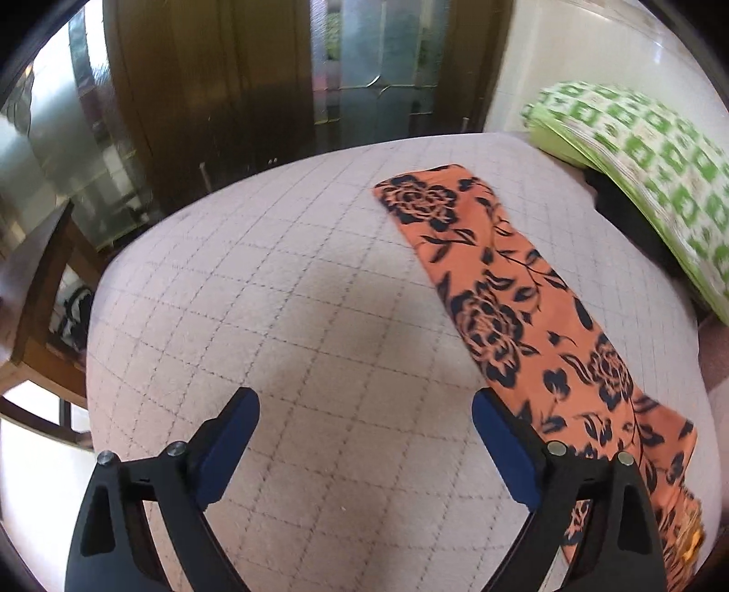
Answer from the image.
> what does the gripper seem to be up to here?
it looks like it's handling or folding a piece of cloth on a bed.
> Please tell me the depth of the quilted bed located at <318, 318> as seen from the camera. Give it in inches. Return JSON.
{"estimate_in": 7.5}
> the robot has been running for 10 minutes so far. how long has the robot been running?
10 minutes
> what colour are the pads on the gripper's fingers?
they're dark, a sort of navy blue or black.
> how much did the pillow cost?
i can't tell what the pillow cost from a photo.
